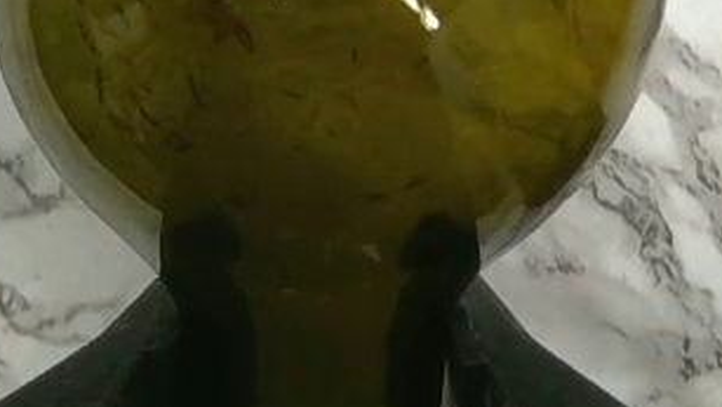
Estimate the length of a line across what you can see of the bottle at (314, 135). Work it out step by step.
Actual size ≈ 5.7 cm
Edges: (33, 129), (604, 143)
Size in pixels = √((604 − 33)² + (143 − 129)²) = 571 px
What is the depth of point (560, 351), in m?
0.21
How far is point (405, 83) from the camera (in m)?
0.09
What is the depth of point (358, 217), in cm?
9.7
